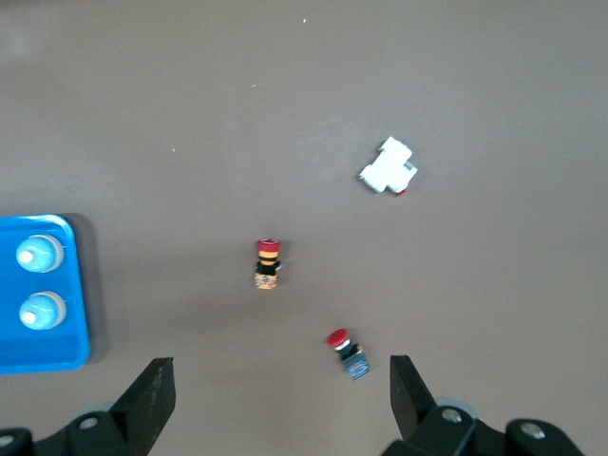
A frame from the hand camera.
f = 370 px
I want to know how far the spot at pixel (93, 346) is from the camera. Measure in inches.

~25.2in.

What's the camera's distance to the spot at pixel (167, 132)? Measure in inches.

~23.5in.

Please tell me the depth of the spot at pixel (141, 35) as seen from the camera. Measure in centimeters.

~58.4cm.

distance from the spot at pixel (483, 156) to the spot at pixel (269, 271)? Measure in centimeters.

~39.2cm.

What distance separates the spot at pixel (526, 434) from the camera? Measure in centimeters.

~9.4cm.

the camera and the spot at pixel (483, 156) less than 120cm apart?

Yes.

